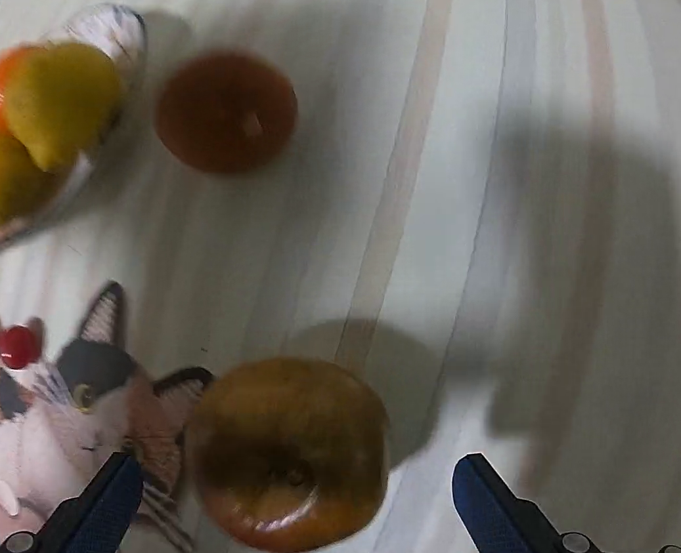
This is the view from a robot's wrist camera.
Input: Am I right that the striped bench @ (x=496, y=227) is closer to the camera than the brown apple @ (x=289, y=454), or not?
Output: No
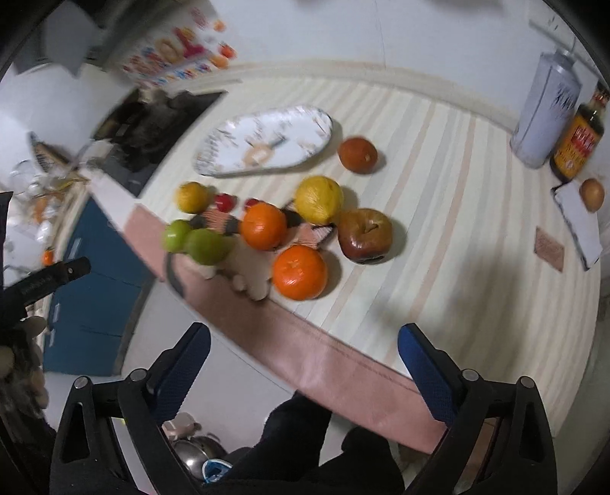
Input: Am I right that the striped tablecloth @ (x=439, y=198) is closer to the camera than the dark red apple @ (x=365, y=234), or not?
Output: No
